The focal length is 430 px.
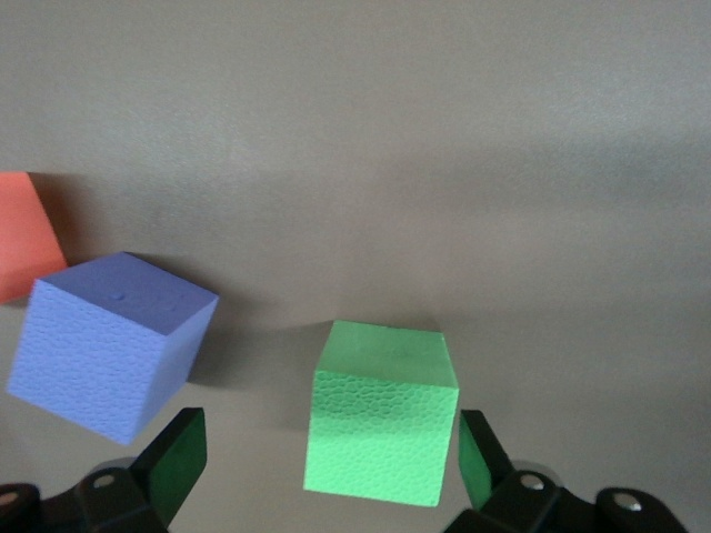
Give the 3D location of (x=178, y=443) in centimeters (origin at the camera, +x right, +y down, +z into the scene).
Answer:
(-5.5, 5.2, 12.9)

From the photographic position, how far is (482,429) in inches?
5.25

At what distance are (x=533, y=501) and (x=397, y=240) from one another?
0.147 metres

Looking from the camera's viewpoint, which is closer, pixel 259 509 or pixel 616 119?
pixel 616 119

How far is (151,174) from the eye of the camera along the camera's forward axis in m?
0.226

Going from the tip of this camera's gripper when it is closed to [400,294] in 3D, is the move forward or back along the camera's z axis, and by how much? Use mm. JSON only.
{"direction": "forward", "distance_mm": 68}

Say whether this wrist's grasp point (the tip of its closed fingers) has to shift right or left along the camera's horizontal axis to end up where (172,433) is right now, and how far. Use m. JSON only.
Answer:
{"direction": "left", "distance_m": 0.046}

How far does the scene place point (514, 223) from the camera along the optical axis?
0.718ft

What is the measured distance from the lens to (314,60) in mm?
207

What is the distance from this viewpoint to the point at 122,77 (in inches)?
8.47

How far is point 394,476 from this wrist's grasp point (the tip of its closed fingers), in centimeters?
4.5

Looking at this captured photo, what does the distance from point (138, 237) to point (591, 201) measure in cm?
23.9

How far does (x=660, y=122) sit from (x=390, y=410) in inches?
7.25

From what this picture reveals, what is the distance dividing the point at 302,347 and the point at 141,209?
4.54 inches

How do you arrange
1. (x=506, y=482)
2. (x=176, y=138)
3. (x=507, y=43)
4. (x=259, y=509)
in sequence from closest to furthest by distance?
(x=506, y=482) → (x=507, y=43) → (x=176, y=138) → (x=259, y=509)

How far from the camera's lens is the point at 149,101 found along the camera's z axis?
0.217 metres

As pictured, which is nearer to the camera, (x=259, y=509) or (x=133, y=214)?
(x=133, y=214)

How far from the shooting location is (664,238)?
215mm

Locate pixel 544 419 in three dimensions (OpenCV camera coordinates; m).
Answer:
(0.106, 0.084, 0.244)

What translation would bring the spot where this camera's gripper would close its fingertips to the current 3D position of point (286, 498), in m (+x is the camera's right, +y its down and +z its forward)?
(-0.036, 0.081, 0.106)

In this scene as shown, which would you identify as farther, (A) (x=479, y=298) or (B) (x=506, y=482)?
(A) (x=479, y=298)

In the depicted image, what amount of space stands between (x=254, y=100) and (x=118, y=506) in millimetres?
182

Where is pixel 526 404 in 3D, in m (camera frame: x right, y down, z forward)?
(0.095, 0.076, 0.243)

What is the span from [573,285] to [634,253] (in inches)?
1.32

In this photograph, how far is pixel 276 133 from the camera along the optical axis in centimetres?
21.6

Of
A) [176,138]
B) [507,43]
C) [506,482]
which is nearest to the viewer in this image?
[506,482]

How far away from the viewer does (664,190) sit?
0.209m
